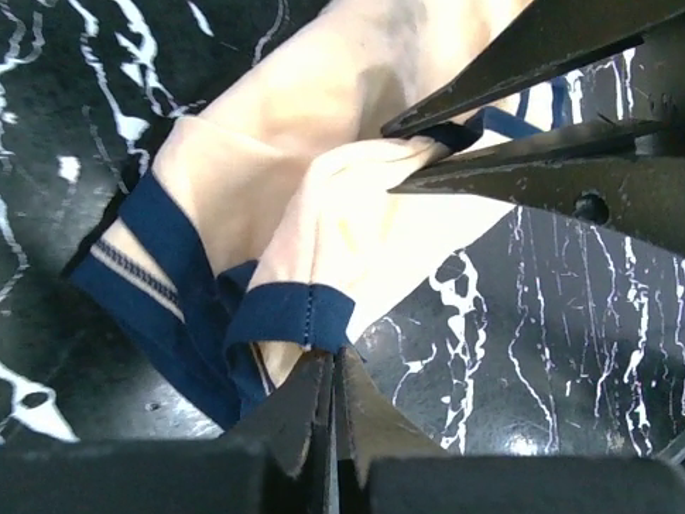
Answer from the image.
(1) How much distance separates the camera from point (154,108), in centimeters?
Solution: Maybe 16.4 centimeters.
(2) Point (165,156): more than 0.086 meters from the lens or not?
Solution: yes
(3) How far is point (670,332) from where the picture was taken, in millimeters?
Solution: I'd say 337 millimeters.
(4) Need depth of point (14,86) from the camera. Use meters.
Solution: Roughly 0.145 meters.
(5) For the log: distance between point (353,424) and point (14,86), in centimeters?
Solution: 12.7 centimeters
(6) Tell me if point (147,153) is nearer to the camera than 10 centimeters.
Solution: no
